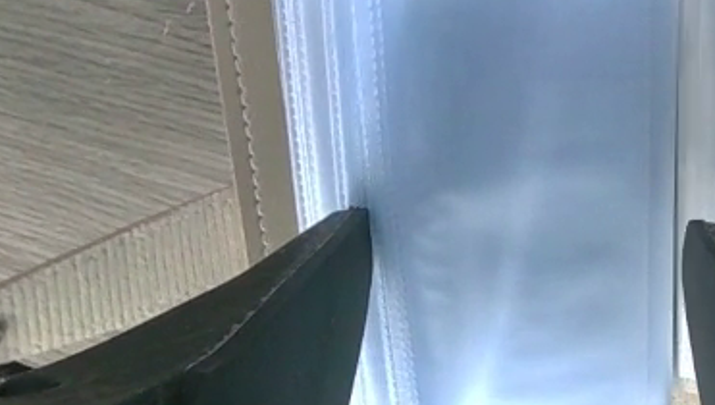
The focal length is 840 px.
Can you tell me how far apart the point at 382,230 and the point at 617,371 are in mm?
53

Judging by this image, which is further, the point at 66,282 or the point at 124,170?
the point at 124,170

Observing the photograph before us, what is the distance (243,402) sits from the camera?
9.3 centimetres

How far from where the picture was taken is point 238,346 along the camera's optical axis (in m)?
0.09

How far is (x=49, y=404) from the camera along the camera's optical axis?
0.07 metres

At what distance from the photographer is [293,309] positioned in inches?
4.32

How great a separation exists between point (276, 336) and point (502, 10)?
2.57 inches

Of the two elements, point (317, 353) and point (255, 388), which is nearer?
point (255, 388)

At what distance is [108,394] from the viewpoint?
7.8cm

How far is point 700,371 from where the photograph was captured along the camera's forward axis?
126mm

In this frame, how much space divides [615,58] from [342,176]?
52 mm

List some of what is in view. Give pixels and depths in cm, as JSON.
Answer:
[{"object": "pale blue pockets", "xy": [525, 161], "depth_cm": 14.3}]

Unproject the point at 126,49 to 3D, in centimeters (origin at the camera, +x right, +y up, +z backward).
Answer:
(-5.5, 3.8, -21.9)

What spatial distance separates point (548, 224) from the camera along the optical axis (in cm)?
14.7

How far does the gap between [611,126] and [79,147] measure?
15.2cm

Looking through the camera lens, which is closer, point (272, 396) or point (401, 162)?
point (272, 396)

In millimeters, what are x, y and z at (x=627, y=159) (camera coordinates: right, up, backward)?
(48, 8, -142)

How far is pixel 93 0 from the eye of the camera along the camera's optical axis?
0.22 m
